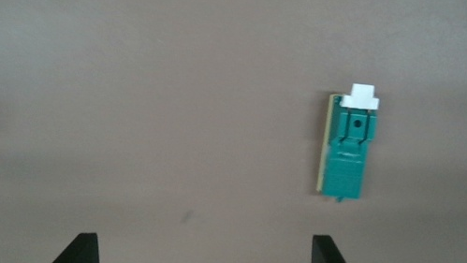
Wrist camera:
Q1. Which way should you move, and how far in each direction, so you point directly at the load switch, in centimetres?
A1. right by 14.7 centimetres, up by 0.7 centimetres

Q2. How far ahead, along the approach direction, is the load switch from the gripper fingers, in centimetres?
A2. about 25.2 centimetres

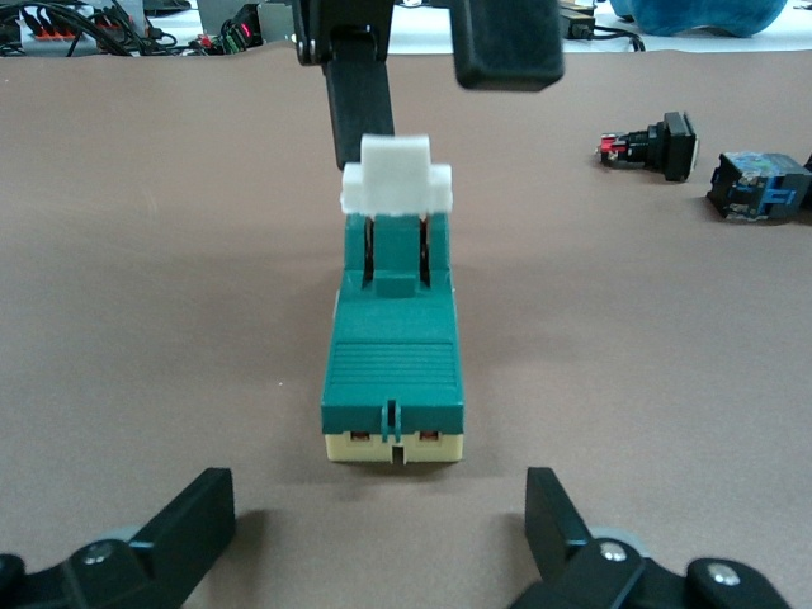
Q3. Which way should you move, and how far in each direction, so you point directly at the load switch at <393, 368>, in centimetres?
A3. right by 0.5 centimetres, up by 4.4 centimetres

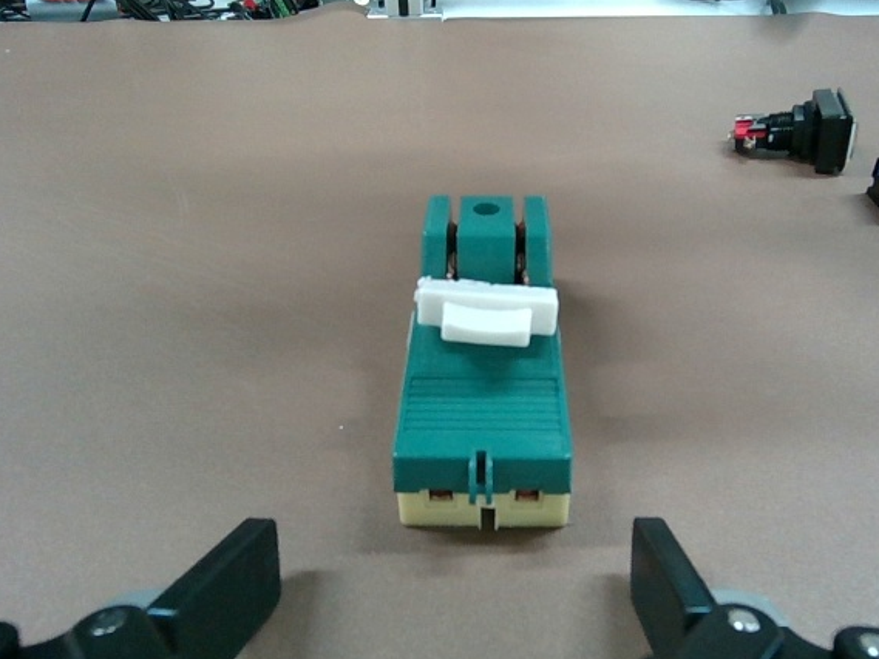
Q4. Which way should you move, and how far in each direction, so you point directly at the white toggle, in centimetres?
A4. right by 0.9 centimetres, up by 6.5 centimetres

